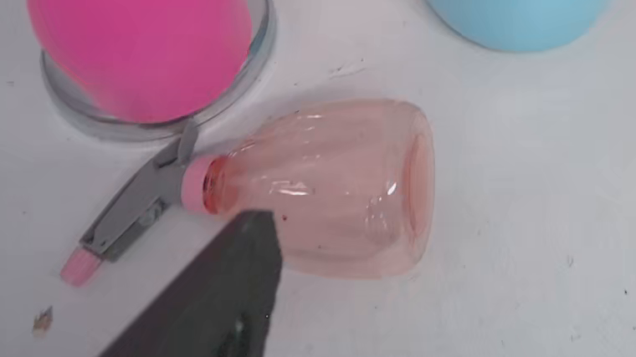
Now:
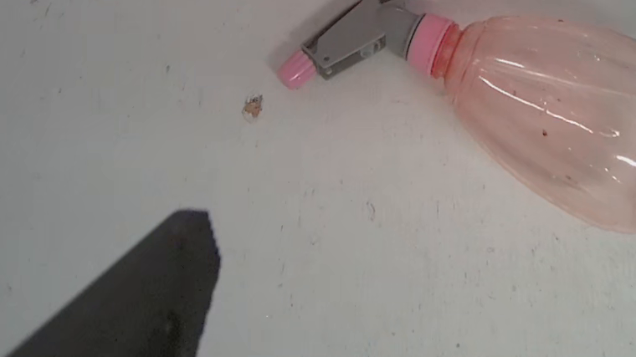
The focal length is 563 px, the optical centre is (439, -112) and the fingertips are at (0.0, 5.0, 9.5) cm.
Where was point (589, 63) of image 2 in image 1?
[330, 137]
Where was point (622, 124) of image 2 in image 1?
[364, 178]
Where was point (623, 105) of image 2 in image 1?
[360, 161]
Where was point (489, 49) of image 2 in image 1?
[248, 166]
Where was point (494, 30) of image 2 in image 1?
[250, 147]
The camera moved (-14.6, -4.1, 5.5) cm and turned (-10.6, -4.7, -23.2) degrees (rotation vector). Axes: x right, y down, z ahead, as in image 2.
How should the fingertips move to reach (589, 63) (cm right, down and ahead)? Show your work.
Match in image 1: (330, 137)
Lens distortion: small
Corrected for the turn = (330, 137) rotated by (10.6, 4.7, 23.2) degrees = (318, -28)
Shift in x = 318 − 589 = -271 px
Pixels from centre = 318 − 439 = -121 px
Depth = (focal length × move right − pixels from centre × move ahead) ÷ shift = (563 × (-14.6) − (-121) × 5.5) ÷ (-271) = (-8219.8 − (-665.5)) ÷ (-271) = -7554.3 ÷ (-271) = 27.9 cm
Right of the camera ≈ 7.4 cm
Down from the camera ≈ 8.1 cm
Offset = (right, down, depth) − fingertips = (7.4, 8.1, 27.9) − (0.0, 5.0, 9.5) = (7.4, 3.1, 18.4) cm
Between the fingers? no
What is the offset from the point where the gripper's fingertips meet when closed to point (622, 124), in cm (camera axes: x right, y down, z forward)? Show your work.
Match in image 1: (364, 178)
Lens distortion: small
Corrected for the turn = (364, 178) rotated by (10.6, 4.7, 23.2) degrees = (333, 17)
Shift in x = 333 − 622 = -289 px
Pixels from centre = 333 − 439 = -106 px
Depth = (focal length × move right − pixels from centre × move ahead) ÷ shift = (563 × (-14.6) − (-106) × 5.5) ÷ (-289) = (-8219.8 − (-583)) ÷ (-289) = -7636.8 ÷ (-289) = 26.4 cm
Right of the camera ≈ 8.5 cm
Down from the camera ≈ 10.3 cm
Offset = (right, down, depth) − fingertips = (8.5, 10.3, 26.4) − (0.0, 5.0, 9.5) = (8.5, 5.3, 16.9) cm
Between the fingers? no
